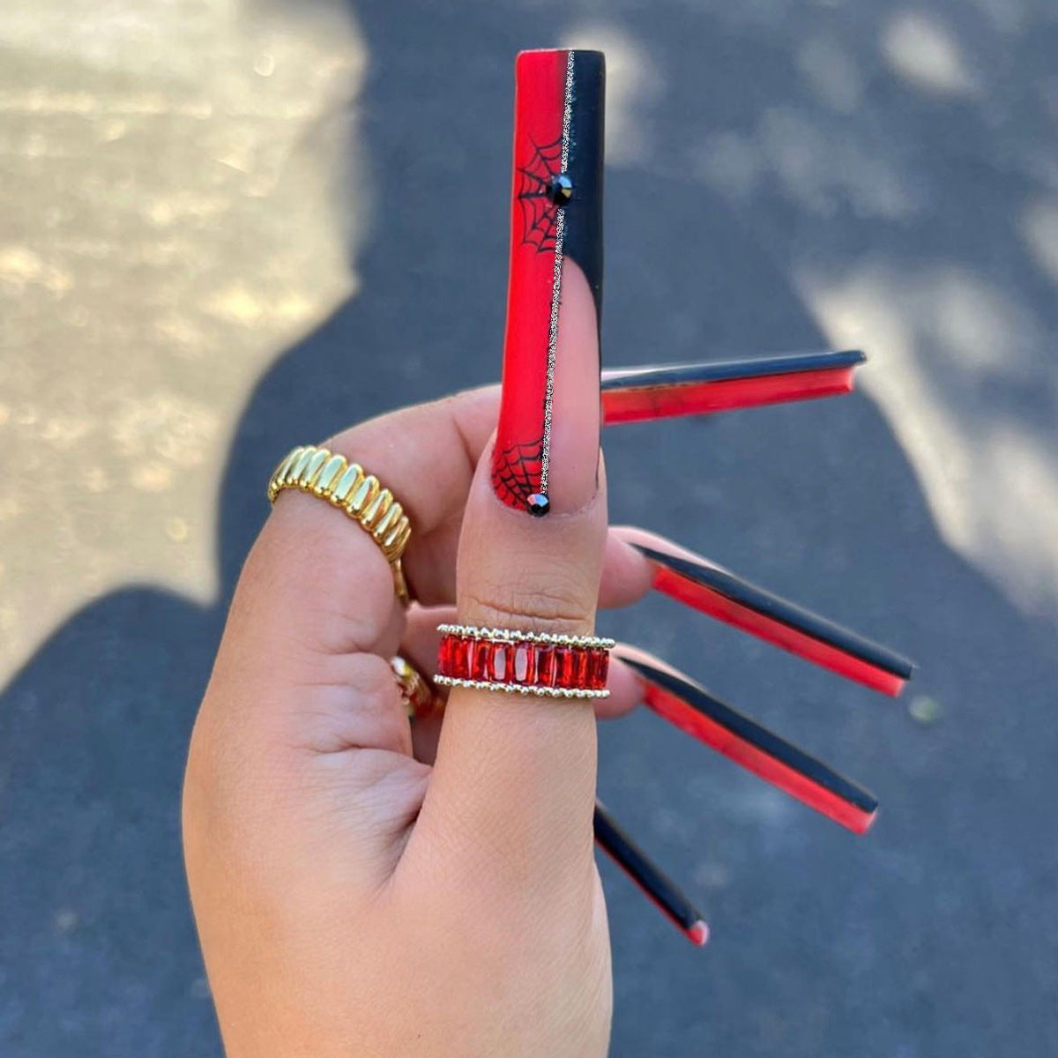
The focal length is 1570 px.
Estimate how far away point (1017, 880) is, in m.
0.312
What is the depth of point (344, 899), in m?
0.185
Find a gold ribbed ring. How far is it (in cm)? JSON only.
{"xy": [348, 499], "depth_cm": 21.9}
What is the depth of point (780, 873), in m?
0.311
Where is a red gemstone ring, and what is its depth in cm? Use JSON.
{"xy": [523, 662], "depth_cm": 18.3}
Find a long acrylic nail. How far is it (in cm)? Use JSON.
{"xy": [552, 285], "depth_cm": 17.3}
